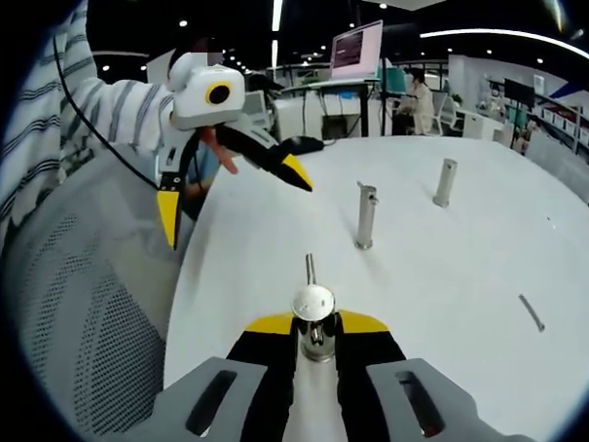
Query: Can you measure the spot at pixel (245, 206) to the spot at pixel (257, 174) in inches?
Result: 4.5 inches.
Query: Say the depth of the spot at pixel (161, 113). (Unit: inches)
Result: 7.5 inches.
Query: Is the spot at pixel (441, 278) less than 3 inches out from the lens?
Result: No.
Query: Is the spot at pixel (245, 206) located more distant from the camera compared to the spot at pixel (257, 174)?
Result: No.
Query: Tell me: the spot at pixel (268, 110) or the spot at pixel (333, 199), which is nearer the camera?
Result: The spot at pixel (333, 199).
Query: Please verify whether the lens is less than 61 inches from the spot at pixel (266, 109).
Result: No.
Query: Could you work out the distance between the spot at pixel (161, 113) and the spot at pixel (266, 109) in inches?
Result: 99.3 inches.
